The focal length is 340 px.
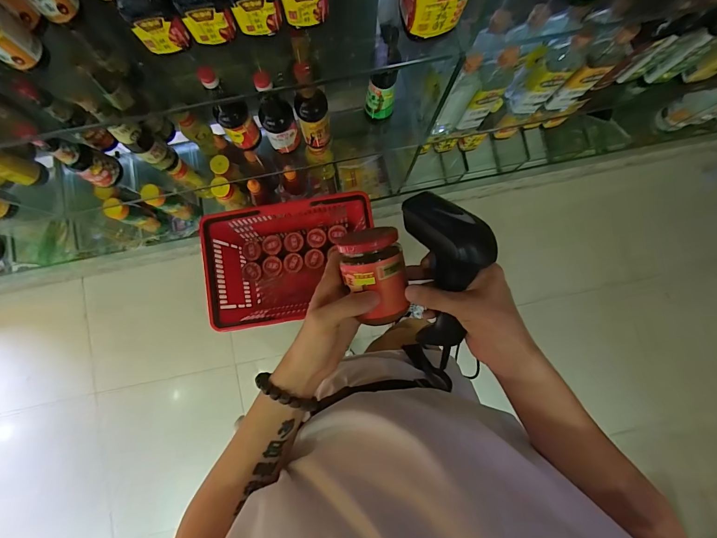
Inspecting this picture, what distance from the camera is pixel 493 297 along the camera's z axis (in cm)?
33.4

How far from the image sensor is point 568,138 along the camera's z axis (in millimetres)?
1405

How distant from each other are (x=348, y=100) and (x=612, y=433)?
2.542 m

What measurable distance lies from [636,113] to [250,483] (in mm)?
1633

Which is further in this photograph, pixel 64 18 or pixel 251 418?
pixel 64 18

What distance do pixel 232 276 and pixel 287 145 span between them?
48.0 cm

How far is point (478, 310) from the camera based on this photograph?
33.2cm

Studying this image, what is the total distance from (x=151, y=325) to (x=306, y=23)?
5.526ft

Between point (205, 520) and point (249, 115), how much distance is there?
699mm

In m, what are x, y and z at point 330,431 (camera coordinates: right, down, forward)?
(-0.031, 0.171, 0.366)

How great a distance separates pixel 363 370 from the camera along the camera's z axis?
18.65 inches

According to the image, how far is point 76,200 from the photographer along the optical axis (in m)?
1.197

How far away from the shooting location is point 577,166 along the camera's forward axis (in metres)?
1.455

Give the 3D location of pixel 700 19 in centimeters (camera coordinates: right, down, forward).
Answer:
(65.1, -47.6, 66.7)

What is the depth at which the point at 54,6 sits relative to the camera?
1.535 feet

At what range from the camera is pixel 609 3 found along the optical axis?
63.6cm

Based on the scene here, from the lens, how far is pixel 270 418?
1.167ft

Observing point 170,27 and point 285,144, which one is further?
point 285,144

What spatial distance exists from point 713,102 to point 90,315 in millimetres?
2432

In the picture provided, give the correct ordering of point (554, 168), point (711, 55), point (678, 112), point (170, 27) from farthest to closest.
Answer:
point (554, 168)
point (678, 112)
point (711, 55)
point (170, 27)

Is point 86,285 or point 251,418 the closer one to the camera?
point 251,418

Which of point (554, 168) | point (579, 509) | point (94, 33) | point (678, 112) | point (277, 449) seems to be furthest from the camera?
point (554, 168)

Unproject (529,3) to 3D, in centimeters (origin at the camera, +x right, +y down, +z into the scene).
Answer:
(29.6, -46.4, 60.0)
